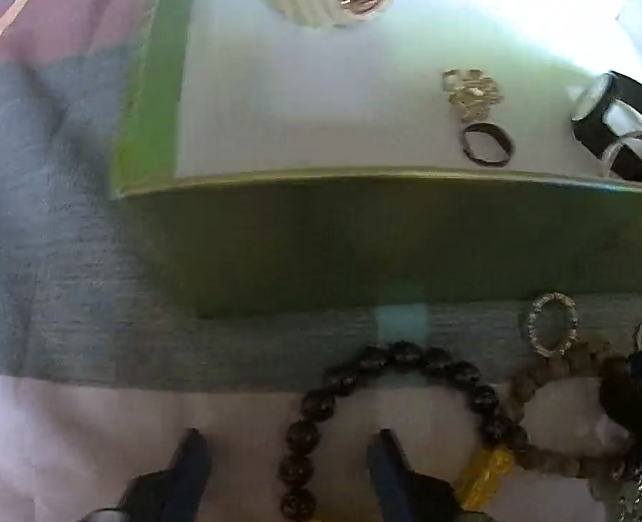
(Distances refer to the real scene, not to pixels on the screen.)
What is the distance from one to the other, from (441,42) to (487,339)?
0.14m

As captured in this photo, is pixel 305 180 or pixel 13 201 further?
pixel 13 201

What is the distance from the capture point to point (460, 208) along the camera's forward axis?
0.259ft

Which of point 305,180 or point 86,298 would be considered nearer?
point 305,180

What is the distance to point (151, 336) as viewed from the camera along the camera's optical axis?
0.13 metres

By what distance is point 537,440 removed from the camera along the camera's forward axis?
0.402 feet

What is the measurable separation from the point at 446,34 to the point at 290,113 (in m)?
0.10

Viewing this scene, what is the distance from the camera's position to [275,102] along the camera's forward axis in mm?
166

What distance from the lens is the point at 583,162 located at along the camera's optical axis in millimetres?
168

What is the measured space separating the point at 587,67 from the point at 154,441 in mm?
272

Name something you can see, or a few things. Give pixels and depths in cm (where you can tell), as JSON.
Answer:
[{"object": "green box", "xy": [430, 245], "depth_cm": 9.4}, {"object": "black bead bracelet", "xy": [401, 360]}, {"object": "black band", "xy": [616, 115]}, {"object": "small ring", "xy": [486, 145]}]

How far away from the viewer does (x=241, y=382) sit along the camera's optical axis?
123 millimetres

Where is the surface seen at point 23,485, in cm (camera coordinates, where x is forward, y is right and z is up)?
(10.3, -9.5, -6.8)

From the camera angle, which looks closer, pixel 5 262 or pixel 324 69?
pixel 5 262

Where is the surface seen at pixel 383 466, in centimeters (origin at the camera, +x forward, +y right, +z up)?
(10.0, 1.6, -5.0)

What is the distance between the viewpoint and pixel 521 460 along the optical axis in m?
0.12

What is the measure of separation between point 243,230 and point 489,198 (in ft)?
0.15

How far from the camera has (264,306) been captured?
0.12 metres
